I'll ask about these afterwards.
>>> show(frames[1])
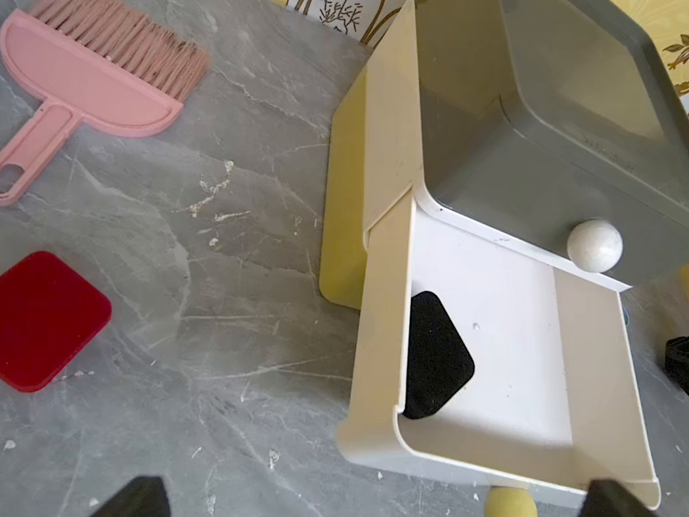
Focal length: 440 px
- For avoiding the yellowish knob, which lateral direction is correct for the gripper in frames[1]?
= left
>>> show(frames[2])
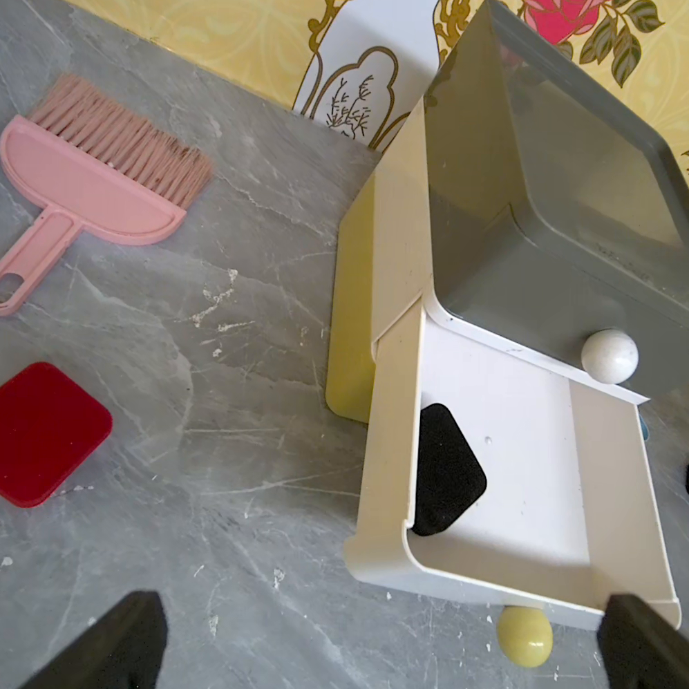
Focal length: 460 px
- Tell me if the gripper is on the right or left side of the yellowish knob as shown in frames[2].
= left
